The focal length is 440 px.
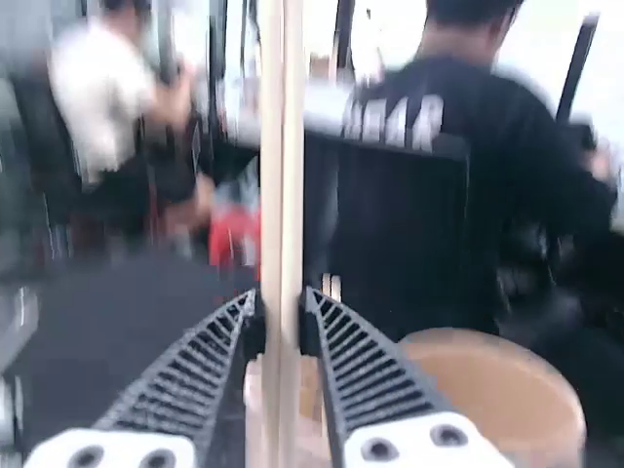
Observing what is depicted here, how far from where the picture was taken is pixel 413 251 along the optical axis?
65.8cm

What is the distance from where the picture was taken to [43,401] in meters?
0.359

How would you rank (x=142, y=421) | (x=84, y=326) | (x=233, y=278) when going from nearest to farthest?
(x=142, y=421) < (x=84, y=326) < (x=233, y=278)

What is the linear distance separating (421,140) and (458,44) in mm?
160

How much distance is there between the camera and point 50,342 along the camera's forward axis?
1.385ft

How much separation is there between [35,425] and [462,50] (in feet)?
2.222

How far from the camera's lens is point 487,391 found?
0.214 meters

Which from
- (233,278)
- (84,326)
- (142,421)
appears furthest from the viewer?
(233,278)

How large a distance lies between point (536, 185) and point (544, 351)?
0.238 m

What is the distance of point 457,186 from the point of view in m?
0.618

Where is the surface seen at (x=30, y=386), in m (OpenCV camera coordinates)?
(-0.231, 0.134, 0.372)

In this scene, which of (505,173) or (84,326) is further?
(505,173)

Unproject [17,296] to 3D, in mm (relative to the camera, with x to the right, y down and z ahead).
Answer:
(-318, 76, 487)

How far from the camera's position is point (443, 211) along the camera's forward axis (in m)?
0.631

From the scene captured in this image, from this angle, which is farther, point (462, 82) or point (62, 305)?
point (462, 82)

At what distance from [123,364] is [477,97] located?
54.3cm

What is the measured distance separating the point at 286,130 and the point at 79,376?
36.3 centimetres

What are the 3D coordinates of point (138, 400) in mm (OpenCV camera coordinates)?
(-32, 33, 85)

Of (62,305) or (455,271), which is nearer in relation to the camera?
(62,305)

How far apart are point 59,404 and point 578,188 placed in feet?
2.166

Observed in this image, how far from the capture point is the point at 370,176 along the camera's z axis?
2.202ft

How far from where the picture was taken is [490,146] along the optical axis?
608mm

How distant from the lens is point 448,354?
22.2cm
